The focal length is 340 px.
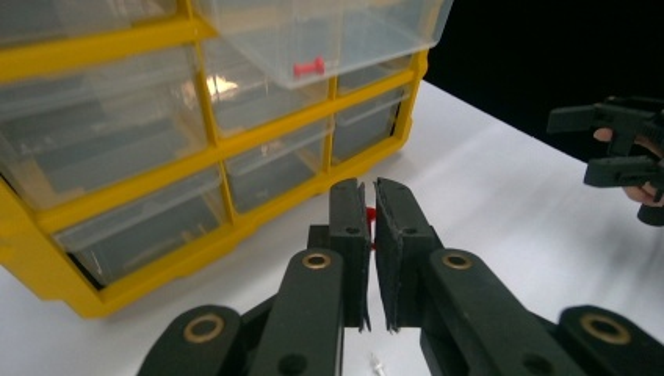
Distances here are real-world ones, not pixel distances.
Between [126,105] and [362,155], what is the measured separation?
0.270m

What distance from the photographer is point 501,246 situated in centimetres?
36.3

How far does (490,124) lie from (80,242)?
539mm

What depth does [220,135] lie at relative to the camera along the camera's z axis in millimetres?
261

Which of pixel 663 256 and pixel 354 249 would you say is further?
pixel 663 256

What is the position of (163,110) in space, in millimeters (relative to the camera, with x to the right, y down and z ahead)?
(-108, -50, 219)

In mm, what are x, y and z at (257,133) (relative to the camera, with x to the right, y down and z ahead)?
(-60, -44, 281)

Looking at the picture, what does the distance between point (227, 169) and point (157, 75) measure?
9.3 cm

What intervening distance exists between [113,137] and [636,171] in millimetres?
372

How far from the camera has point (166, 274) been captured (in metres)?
0.291

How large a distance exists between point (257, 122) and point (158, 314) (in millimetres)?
182

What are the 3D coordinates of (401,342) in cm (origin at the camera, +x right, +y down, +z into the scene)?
(6.0, 13.0, 28.4)

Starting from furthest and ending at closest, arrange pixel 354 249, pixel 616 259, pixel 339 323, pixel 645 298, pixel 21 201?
1. pixel 616 259
2. pixel 645 298
3. pixel 21 201
4. pixel 354 249
5. pixel 339 323

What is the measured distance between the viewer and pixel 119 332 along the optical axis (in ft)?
0.891

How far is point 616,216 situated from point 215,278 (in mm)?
464

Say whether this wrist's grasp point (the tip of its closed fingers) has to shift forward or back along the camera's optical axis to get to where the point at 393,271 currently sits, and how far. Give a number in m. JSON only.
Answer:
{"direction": "back", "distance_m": 0.031}

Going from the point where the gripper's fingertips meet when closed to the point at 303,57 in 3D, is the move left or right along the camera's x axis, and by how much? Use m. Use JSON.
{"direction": "left", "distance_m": 0.023}

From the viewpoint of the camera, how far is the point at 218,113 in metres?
0.251

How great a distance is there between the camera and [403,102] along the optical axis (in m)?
0.413

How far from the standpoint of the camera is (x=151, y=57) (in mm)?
194

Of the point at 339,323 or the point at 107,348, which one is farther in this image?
the point at 107,348

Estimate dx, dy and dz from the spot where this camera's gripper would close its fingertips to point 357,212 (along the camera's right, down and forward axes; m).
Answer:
(-0.003, 0.000, -0.023)

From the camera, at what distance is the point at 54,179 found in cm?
19.8

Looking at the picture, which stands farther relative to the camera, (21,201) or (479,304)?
(21,201)

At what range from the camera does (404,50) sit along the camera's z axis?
192mm

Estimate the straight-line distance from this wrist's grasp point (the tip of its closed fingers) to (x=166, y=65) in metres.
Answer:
0.163

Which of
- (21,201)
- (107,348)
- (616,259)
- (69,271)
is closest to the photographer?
(21,201)
